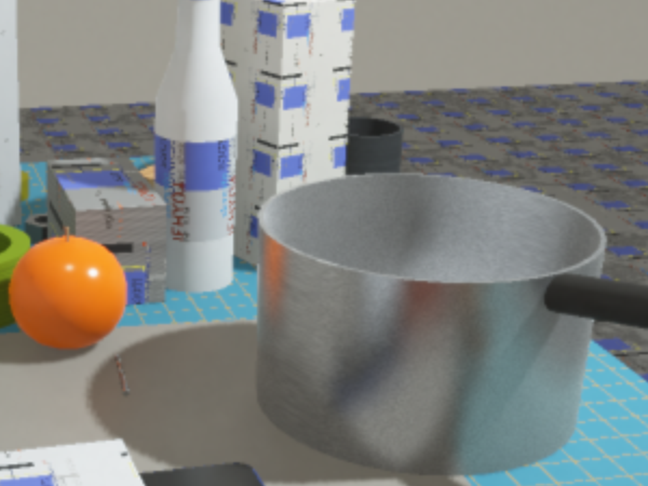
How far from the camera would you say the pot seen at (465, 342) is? 28.6 in.
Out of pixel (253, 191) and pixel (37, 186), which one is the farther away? Pixel (37, 186).
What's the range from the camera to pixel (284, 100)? 39.2 in.
